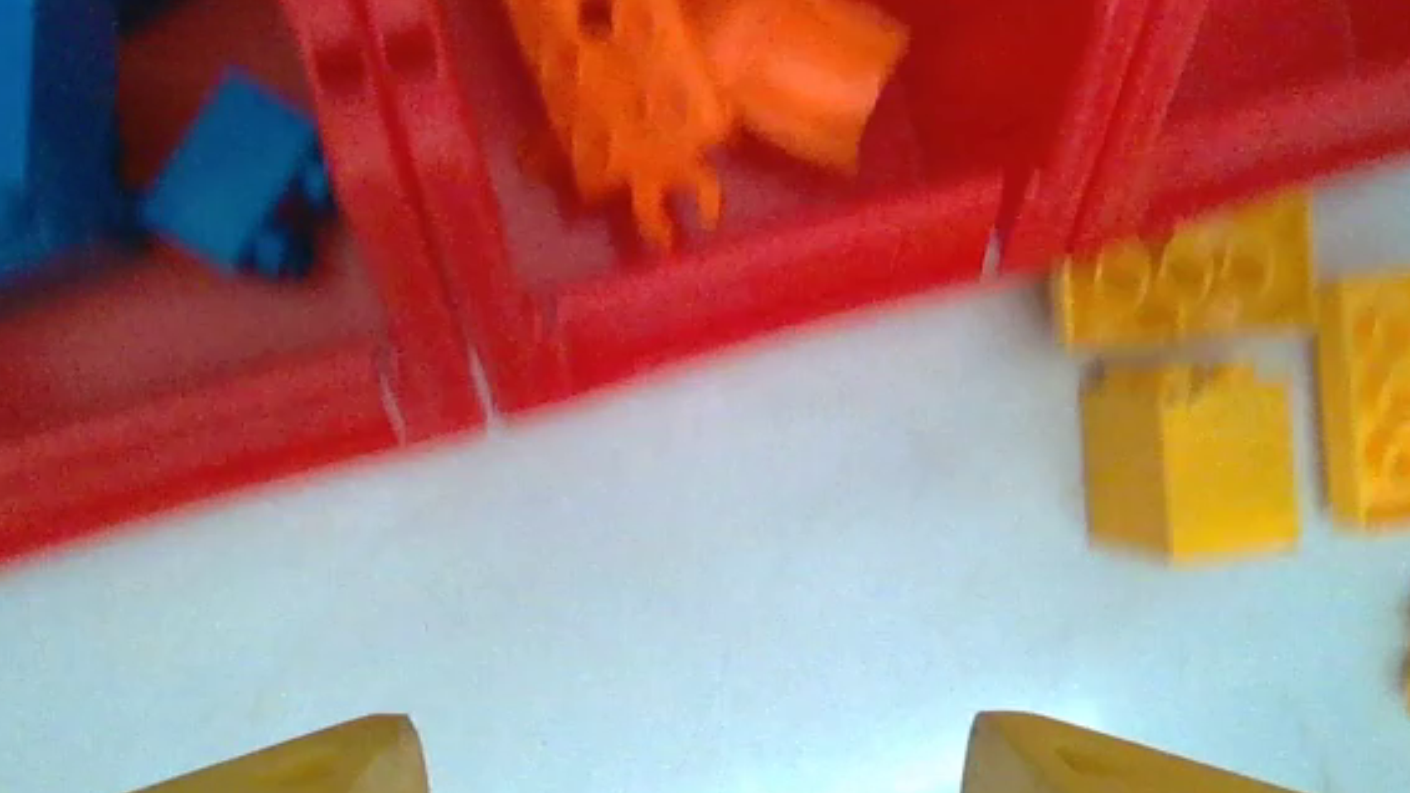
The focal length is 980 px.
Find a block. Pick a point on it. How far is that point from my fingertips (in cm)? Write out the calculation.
Where the fingertips would meet: pixel (694, 765), depth ≈ 9.4 cm
Block: pixel (1187, 446), depth ≈ 20.8 cm
Ahead = object depth − fingertip depth = 20.8 − 9.4 = 11.4 cm
Right of the fingertips ≈ 10.8 cm
Down from the fingertips ≈ -2.5 cm
Distance = √(ahead² + right² + down²) = √(11.4² + 10.8² + (-2.5)²) = 15.9 cm
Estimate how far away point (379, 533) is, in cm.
21.3
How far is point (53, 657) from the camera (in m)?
0.203
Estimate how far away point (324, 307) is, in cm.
20.7
